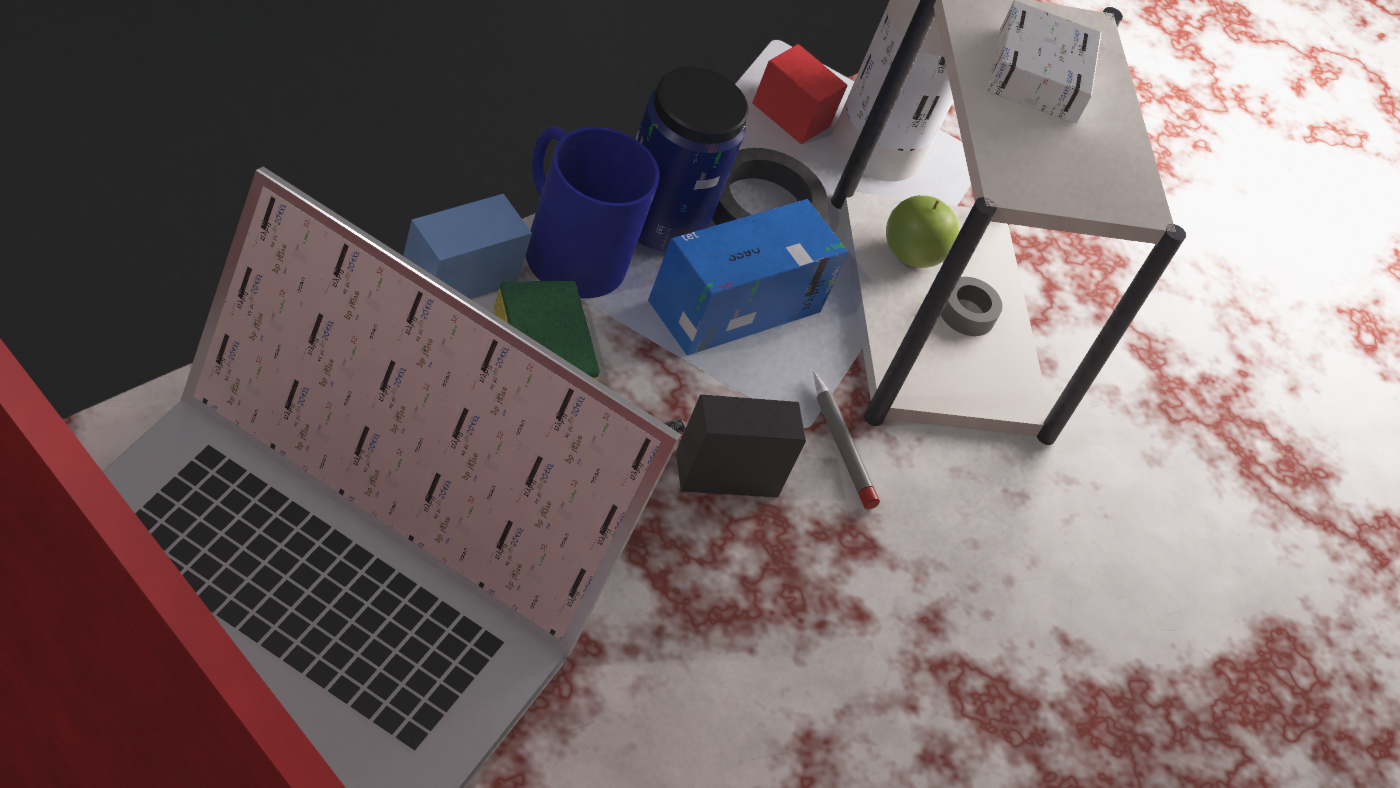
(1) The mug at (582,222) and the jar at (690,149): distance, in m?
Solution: ~0.11 m
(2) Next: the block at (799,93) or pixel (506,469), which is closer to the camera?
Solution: pixel (506,469)
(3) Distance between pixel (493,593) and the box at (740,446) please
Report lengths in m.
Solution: ~0.23 m
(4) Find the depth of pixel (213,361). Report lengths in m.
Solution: ~1.55 m
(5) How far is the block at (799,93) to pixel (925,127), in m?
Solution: ~0.12 m
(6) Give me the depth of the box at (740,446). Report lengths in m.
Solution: ~1.63 m
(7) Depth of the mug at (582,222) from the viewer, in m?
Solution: ~1.70 m
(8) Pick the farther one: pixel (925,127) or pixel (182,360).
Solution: pixel (182,360)
